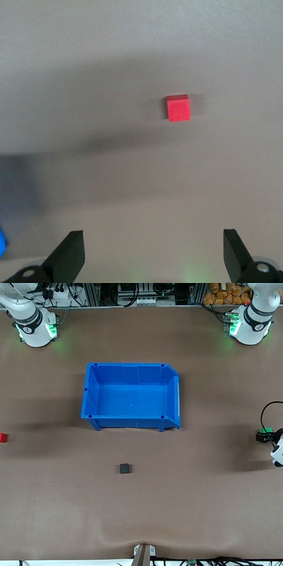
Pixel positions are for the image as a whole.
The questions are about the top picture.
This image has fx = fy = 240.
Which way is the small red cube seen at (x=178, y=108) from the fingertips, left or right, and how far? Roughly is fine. right 0.03 m
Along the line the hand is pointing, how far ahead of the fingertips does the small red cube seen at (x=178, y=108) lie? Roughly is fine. 0.23 m
